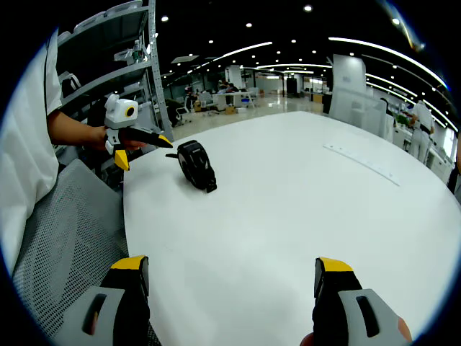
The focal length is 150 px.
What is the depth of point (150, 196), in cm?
31.7
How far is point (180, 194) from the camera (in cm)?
30.6
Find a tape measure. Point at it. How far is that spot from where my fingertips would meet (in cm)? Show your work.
Where the fingertips would meet: pixel (237, 252), depth ≈ 12.5 cm
Tape measure: pixel (196, 165), depth ≈ 28.8 cm
Forward = object depth − fingertip depth = 28.8 − 12.5 = 16.3 cm
Right of the fingertips ≈ -7.5 cm
Down from the fingertips ≈ -9.6 cm
Straight-line distance = √(forward² + right² + down²) = √(16.3² + (-7.5)² + (-9.6)²) = 20.3 cm
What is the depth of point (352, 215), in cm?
19.5
